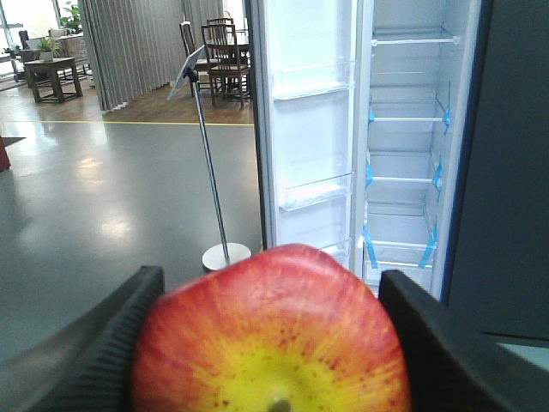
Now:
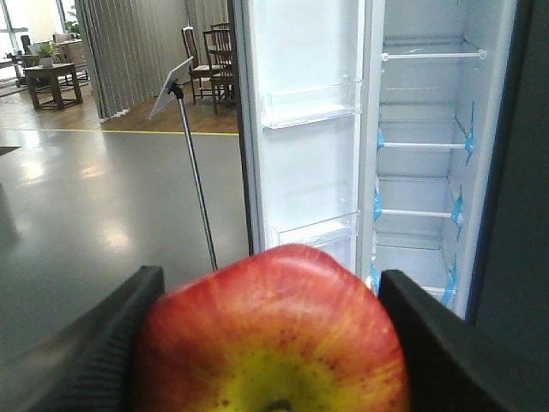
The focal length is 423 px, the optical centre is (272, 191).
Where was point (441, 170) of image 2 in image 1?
[423, 145]
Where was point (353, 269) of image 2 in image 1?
[348, 228]
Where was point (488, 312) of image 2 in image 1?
[462, 261]
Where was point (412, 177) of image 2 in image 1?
[399, 152]
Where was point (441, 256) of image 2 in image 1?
[424, 219]
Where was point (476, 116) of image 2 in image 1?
[451, 93]
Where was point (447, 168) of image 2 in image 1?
[429, 143]
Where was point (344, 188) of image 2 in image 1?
[340, 154]
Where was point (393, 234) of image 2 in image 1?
[382, 204]
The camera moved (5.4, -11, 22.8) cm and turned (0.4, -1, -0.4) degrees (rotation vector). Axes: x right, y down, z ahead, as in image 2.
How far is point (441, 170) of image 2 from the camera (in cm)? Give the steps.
Match in image 1: (423, 145)
Lens distortion: small
Without the rotation = (423, 145) rotated by (-0.4, 1, 0.4) degrees = (432, 149)
Disparity in y = 149 - 170 = -21 px
Pixels from centre = 149 - 191 = -42 px
Depth = (focal length · move down - pixels from centre · move ahead) / disparity = (423 · (-11) - (-42) · 22.8) / (-21) = (-4653 - (-957.6)) / (-21) = -3695.4 / (-21) = 176.0 cm
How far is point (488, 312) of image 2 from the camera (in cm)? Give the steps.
Match in image 1: (462, 261)
Lens distortion: small
Without the rotation = (462, 261) rotated by (-0.4, 1, 0.4) degrees = (471, 266)
Disparity in y = 266 - 312 = -46 px
Pixels from centre = 266 - 191 = 75 px
Depth = (focal length · move down - pixels from centre · move ahead) / disparity = (423 · (-11) - 75 · 22.8) / (-46) = (-4653 - 1710) / (-46) = -6363 / (-46) = 138.3 cm
